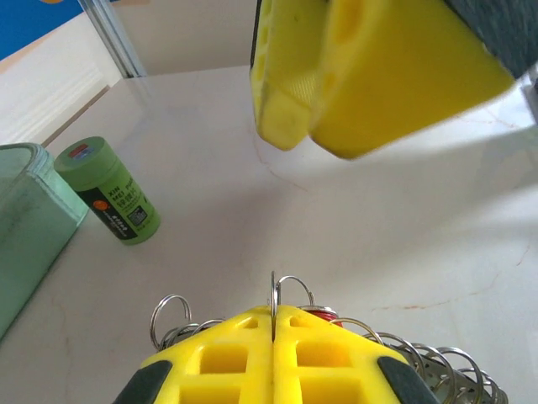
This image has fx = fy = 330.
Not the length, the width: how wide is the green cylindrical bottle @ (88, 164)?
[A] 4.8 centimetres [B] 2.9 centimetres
A
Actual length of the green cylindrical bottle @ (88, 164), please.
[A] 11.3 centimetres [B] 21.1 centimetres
A
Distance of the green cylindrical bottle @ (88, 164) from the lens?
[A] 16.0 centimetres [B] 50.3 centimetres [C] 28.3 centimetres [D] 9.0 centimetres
C
